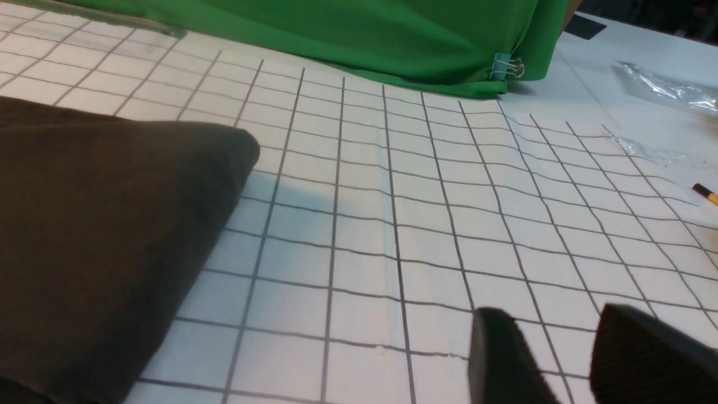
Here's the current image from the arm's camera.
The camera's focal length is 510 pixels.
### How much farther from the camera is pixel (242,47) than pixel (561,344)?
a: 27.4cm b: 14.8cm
a: 27.4cm

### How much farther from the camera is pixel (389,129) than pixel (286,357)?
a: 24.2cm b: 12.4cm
a: 24.2cm

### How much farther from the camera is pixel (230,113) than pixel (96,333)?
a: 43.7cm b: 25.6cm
b: 25.6cm

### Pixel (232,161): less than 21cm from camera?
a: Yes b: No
b: No

